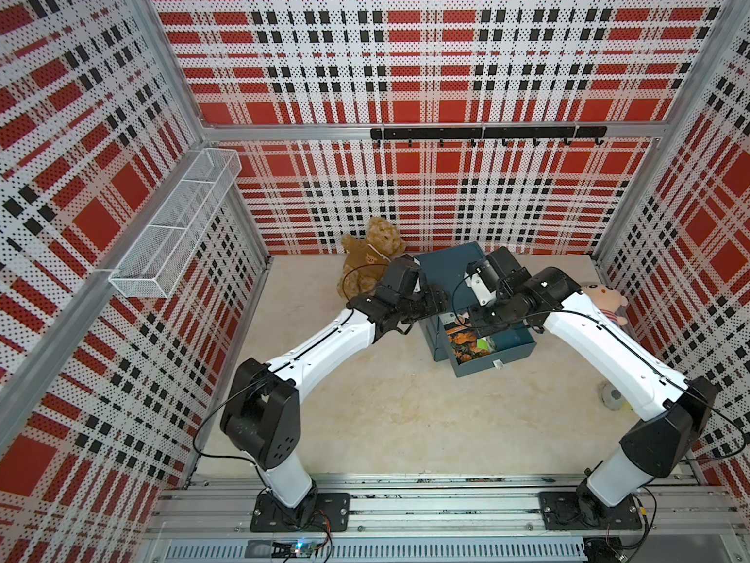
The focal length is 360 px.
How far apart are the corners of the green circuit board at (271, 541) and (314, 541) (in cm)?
10.3
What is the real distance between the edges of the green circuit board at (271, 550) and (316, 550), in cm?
11.4
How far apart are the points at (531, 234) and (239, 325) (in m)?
1.01
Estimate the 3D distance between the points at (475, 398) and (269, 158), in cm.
85.9
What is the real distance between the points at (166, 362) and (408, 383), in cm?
56.8
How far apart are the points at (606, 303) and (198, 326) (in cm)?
111.7
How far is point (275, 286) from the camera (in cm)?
116.8
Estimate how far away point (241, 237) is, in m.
1.15
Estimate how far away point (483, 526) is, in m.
0.74
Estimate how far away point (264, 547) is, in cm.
73.0
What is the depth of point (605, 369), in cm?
48.2
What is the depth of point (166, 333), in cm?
80.3
